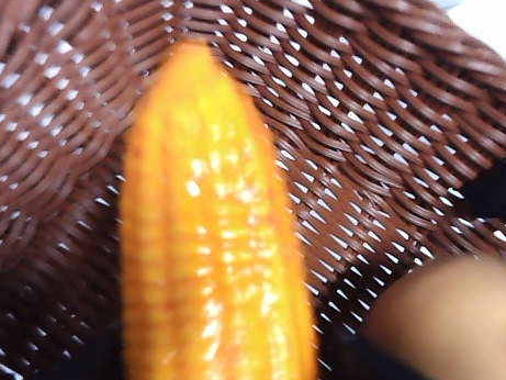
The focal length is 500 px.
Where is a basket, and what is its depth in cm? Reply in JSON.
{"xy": [389, 107], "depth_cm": 19.4}
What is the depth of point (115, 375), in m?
0.118
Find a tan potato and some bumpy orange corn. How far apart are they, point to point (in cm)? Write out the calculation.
Tan potato: at (484, 328), depth ≈ 14.7 cm
Bumpy orange corn: at (221, 359), depth ≈ 9.7 cm
Offset across the image ≈ 7.7 cm
Depth offset = 14.7 - 9.7 = 5.0 cm
Total distance = √(offset across the image² + depth offset²) = √(7.7² + 5.0²) = 9.2 cm
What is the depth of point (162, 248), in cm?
10.1
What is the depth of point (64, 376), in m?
0.100
